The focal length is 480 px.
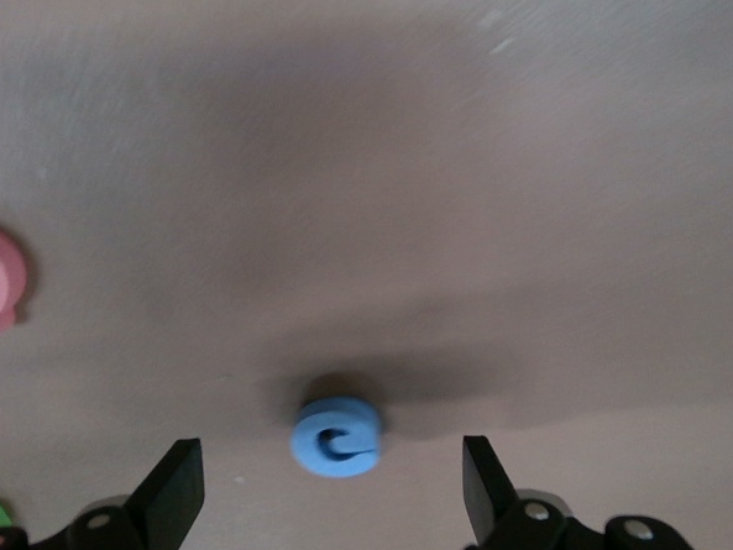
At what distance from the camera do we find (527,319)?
0.152m

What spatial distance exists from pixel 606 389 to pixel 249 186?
0.441 ft

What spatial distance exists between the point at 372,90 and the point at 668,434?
0.507ft

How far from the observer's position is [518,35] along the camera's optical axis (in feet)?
0.391

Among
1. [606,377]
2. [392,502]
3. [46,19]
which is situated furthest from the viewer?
[392,502]

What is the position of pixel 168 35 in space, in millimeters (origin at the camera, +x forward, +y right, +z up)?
(123, -52, 63)

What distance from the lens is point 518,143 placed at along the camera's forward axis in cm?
13.0

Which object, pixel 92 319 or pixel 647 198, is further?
pixel 92 319

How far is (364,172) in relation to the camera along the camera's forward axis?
136mm

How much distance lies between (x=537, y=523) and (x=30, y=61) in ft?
0.559

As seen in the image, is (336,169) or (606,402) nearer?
(336,169)

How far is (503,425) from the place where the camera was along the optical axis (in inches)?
6.71

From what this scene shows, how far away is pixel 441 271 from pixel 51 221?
0.400 feet

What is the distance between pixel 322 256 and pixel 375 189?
1.04 inches

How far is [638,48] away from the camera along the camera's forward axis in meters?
0.119

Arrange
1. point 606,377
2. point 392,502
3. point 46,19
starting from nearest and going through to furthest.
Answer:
point 46,19, point 606,377, point 392,502

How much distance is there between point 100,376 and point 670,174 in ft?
0.639

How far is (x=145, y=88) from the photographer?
129 millimetres

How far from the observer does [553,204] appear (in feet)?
0.448

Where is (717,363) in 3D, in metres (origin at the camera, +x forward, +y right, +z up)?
(0.155, 0.115, -0.029)

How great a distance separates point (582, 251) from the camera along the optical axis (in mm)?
142

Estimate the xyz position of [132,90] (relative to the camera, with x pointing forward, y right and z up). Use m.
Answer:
(0.129, -0.064, 0.050)

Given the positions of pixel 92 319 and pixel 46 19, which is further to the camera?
pixel 92 319
